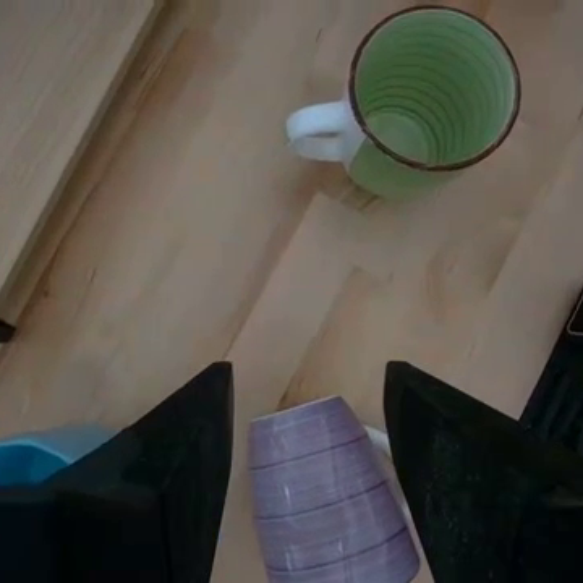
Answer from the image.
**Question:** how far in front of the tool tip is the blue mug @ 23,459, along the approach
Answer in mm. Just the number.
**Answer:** 146

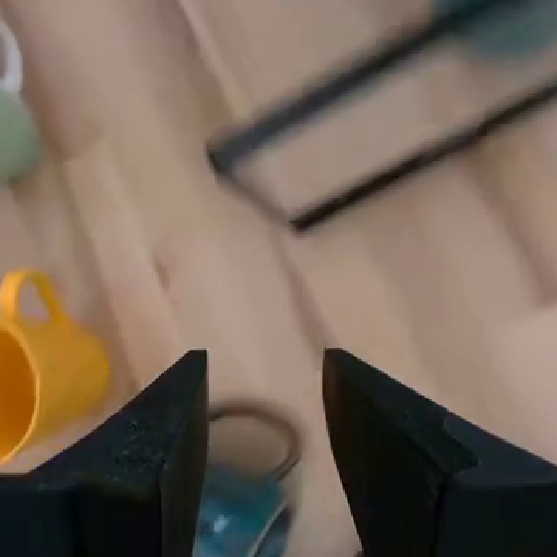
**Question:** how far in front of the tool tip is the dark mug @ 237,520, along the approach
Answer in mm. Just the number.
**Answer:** 109

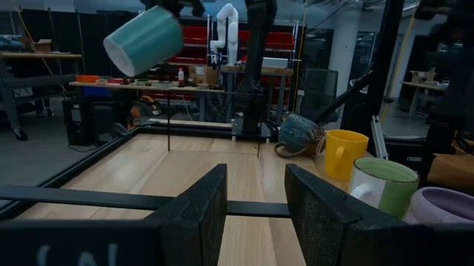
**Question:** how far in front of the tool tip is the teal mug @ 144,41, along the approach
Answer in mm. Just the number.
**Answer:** 369

